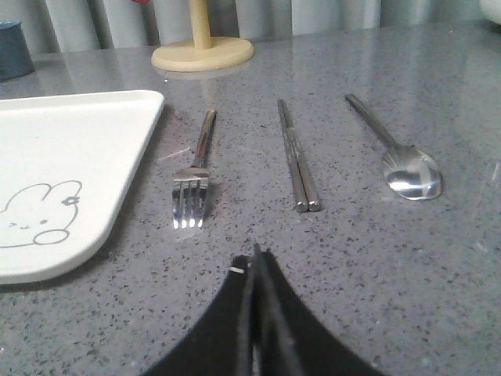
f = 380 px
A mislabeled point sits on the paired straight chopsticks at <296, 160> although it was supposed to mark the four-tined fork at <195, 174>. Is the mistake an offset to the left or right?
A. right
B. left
A. right
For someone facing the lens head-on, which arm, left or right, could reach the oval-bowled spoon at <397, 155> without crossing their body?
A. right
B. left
B. left
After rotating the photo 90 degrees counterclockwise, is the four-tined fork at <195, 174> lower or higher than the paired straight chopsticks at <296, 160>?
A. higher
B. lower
B. lower
